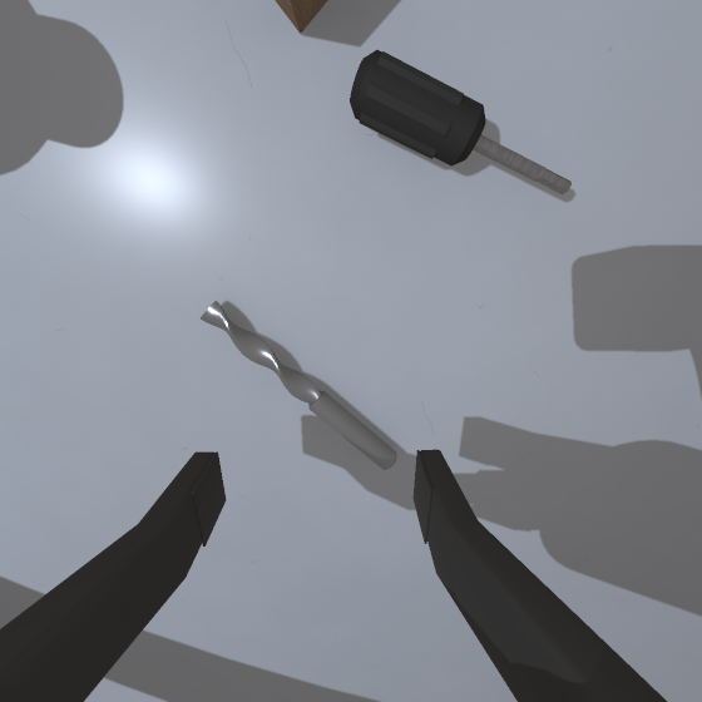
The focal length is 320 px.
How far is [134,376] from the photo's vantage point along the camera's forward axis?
0.147 m

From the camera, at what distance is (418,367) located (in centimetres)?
14.0

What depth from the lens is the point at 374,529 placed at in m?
0.171

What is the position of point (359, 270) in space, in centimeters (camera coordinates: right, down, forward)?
(0.3, -3.2, 12.7)

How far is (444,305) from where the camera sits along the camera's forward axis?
13.0 centimetres

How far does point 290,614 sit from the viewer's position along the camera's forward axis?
19.6cm

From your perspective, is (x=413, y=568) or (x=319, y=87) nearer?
(x=319, y=87)

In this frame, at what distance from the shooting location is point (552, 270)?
12.4cm

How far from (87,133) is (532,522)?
25.4 centimetres

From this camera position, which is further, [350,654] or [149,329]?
[350,654]

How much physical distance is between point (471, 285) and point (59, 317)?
0.570 ft

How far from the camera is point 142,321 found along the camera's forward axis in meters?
0.138

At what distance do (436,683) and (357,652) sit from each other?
59 millimetres

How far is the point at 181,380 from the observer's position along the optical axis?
0.481ft

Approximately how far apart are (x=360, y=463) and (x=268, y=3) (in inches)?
6.91

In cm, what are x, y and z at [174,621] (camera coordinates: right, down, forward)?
(-11.0, 16.9, 20.2)

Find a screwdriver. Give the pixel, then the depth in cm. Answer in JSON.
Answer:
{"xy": [431, 117], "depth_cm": 9.4}

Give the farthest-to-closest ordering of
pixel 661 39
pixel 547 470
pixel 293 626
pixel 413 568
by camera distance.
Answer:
pixel 293 626 > pixel 413 568 > pixel 547 470 > pixel 661 39
